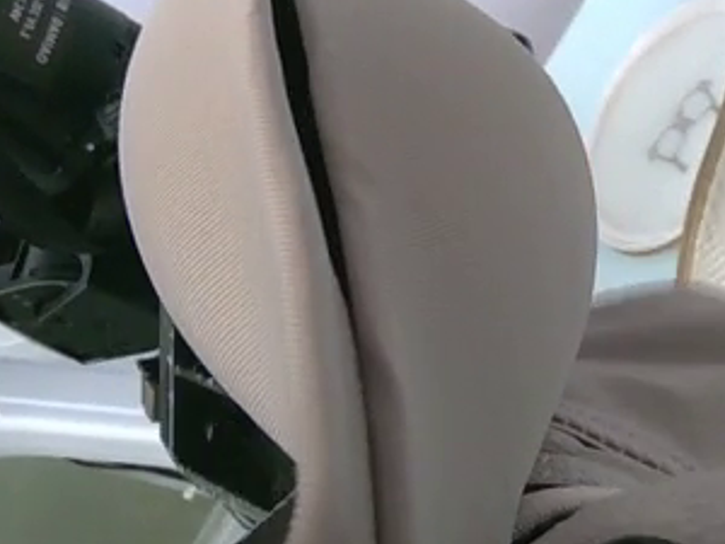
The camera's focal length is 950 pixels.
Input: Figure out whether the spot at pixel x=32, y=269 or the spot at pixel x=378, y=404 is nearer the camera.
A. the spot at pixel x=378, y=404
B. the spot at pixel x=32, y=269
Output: A.
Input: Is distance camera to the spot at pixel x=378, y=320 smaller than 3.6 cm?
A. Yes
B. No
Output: B.
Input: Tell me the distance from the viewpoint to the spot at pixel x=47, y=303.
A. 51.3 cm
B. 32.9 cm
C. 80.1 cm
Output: B.
